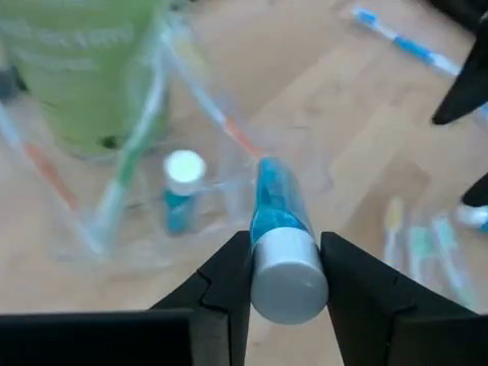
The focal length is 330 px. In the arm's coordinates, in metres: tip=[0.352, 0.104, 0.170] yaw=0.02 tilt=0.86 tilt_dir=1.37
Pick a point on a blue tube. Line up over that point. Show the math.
Blue tube: at (279, 229)
Spot straight below the gripper: (286, 243)
Offset right in the picture ≈ -0.005 m
Offset up in the picture ≈ 0.001 m
Picture right, in the arm's axes = (cos(yaw), sin(yaw)) = (cos(0.02), sin(0.02)) = (1.000, 0.020)
Picture up, in the arm's axes = (-sin(yaw), cos(yaw)) = (-0.020, 1.000)
Move = offset right × picture right + offset up × picture up = -0.005 × (1.000, 0.020) + 0.001 × (-0.020, 1.000) = (-0.005, 0.001) m
Target = tip + move = (0.352, 0.104) + (-0.005, 0.001) = (0.347, 0.105) m
Length of the move = √((-0.005)² + 0.001²) = 0.005 m
Already lined up (within 0.02 m)? 0.005 < 0.02, so yes
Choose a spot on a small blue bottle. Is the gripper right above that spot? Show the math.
Small blue bottle: at (182, 187)
Spot straight below the gripper: (286, 243)
Offset right in the picture ≈ -0.036 m
Offset up in the picture ≈ 0.056 m
Picture right, in the arm's axes = (cos(yaw), sin(yaw)) = (cos(0.02), sin(0.02)) = (1.000, 0.020)
Picture up, in the arm's axes = (-sin(yaw), cos(yaw)) = (-0.020, 1.000)
Move = offset right × picture right + offset up × picture up = -0.036 × (1.000, 0.020) + 0.056 × (-0.020, 1.000) = (-0.037, 0.055) m
Target = tip + move = (0.352, 0.104) + (-0.037, 0.055) = (0.315, 0.159) m
Length of the move = √((-0.037)² + 0.055²) = 0.066 m
Lined up (within 0.02 m)? 0.066 ≥ 0.02, so no
